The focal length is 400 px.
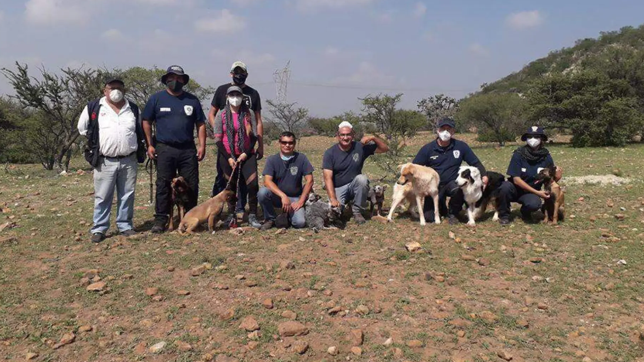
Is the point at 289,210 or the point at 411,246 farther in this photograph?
the point at 289,210

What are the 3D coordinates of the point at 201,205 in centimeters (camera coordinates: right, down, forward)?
(-188, 38, 636)

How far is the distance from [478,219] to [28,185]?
521 inches

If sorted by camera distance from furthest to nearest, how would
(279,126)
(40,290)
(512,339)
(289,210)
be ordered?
(279,126)
(289,210)
(40,290)
(512,339)

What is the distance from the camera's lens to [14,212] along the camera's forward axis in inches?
308

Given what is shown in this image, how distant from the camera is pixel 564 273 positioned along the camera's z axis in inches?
176

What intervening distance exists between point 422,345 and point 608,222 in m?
4.95

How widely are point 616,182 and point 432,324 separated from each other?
8702 mm

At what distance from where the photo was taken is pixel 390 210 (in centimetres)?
724

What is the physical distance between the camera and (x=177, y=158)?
617 centimetres

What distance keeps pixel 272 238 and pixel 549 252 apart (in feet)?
12.3

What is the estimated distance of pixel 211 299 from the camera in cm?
395

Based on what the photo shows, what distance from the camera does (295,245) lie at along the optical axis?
561 centimetres

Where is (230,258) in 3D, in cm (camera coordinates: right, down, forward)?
(-115, 97, 511)

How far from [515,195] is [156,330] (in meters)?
5.75

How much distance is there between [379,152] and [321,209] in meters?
1.60

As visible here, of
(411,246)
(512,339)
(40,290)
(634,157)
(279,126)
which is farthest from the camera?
(279,126)

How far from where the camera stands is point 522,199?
259 inches

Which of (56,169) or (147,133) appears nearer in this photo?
(147,133)

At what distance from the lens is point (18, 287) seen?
432cm

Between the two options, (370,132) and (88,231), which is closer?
(88,231)

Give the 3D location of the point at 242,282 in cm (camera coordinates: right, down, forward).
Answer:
(-85, 108, 435)

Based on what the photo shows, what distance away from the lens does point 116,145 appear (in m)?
5.82
